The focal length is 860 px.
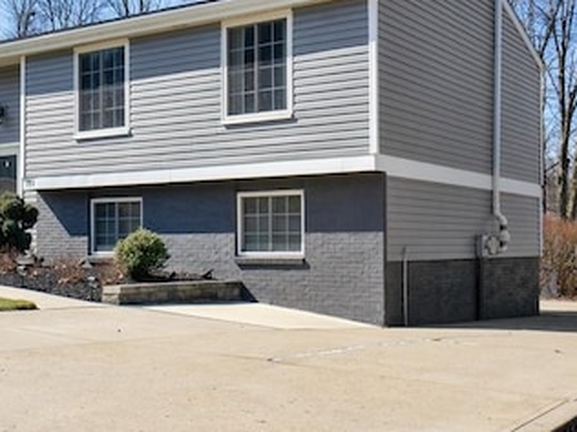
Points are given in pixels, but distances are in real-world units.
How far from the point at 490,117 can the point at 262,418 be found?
44.2ft

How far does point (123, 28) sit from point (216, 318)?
20.6ft

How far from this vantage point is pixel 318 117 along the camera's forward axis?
46.3ft

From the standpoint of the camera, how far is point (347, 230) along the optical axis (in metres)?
14.1

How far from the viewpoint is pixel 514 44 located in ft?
64.9

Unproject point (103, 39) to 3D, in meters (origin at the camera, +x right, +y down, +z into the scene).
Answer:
(-3.59, -3.44, 16.36)

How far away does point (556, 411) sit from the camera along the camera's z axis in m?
6.70

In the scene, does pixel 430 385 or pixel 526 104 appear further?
pixel 526 104

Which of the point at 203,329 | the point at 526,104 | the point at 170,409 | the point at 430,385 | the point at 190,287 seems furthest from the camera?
the point at 526,104

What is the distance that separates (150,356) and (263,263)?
6.38 meters

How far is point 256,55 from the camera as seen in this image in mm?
14838

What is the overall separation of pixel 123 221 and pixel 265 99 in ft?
13.4

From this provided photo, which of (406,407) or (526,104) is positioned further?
(526,104)

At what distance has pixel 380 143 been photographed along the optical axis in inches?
539

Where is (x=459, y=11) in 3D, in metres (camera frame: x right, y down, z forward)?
(3.23, -3.92, 16.90)

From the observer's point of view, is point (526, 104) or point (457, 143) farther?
point (526, 104)

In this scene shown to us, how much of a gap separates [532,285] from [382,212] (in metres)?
7.58

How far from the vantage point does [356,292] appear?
14.0m

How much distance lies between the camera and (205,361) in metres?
8.37

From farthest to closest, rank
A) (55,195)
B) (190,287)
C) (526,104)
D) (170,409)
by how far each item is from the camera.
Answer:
(526,104) → (55,195) → (190,287) → (170,409)

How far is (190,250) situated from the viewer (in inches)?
617

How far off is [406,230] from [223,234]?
10.3 ft

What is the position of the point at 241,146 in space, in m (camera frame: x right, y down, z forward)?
(-0.81, -1.19, 14.79)
